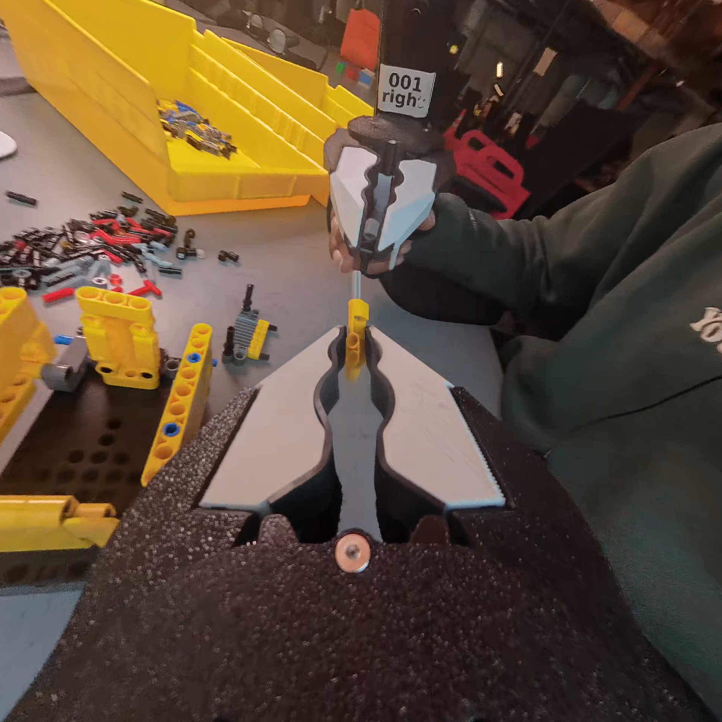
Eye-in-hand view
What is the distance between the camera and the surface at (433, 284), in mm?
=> 372 millimetres
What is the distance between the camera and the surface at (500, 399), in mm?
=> 311 millimetres
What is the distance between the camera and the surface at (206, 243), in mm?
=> 287 millimetres
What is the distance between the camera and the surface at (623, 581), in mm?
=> 164 millimetres
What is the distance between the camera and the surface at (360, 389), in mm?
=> 246 millimetres
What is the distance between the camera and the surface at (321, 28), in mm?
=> 3004 millimetres
